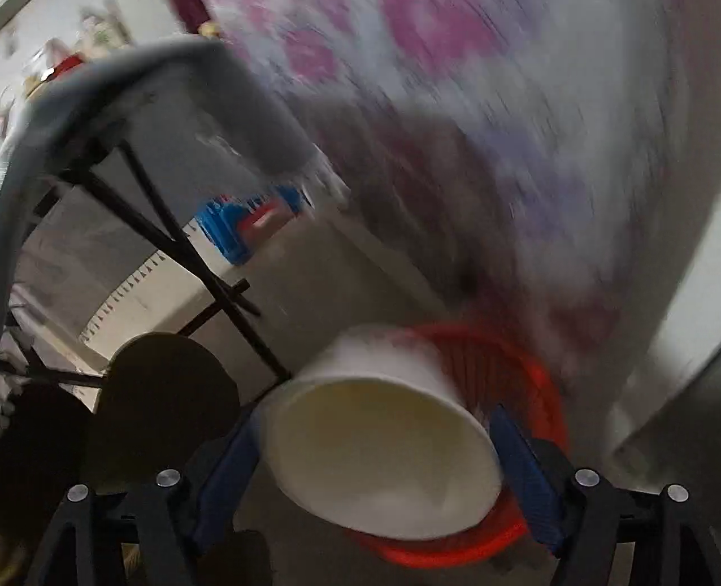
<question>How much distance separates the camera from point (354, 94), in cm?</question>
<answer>It's 34.3 cm away.</answer>
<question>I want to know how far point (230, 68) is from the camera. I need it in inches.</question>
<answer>Looks like 6.3 in.</answer>
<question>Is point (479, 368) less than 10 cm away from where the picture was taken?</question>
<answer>No</answer>
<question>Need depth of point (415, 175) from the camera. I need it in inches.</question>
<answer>About 13.4 in.</answer>
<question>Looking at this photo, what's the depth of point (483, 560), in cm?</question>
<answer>The camera is 45.1 cm from point (483, 560).</answer>
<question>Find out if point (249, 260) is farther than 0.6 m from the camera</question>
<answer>Yes</answer>
